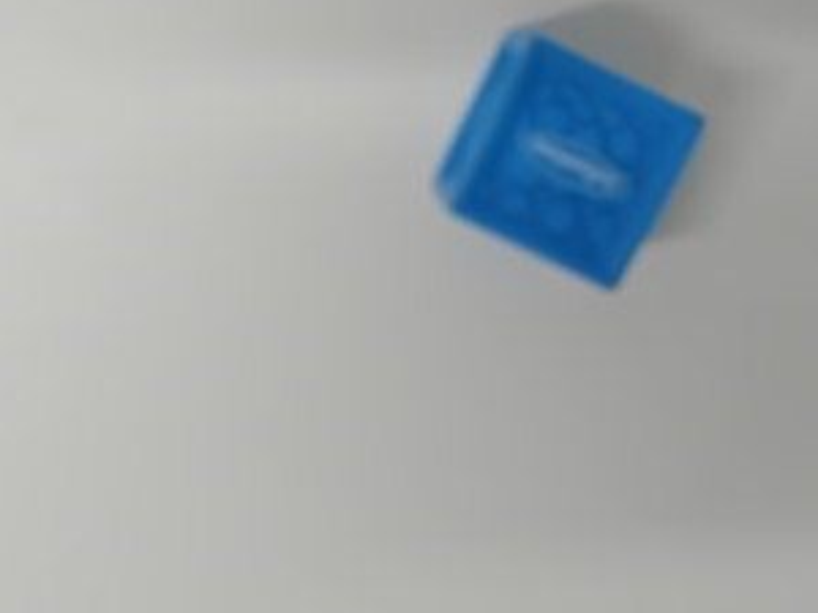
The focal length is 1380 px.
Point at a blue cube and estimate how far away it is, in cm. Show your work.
Position in the image: (568, 156)
Opposite edges: (524, 244), (611, 71)
Span in the image = √((611 − 524)² + (244 − 71)²) = 194 px
Real span ≈ 5.2 cm
Distance = focal length × real span ÷ span in the image = 1380 × 5.2 ÷ 194 = 37.0 cm
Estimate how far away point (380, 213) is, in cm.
43.0
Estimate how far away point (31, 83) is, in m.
0.42
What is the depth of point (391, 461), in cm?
44.9
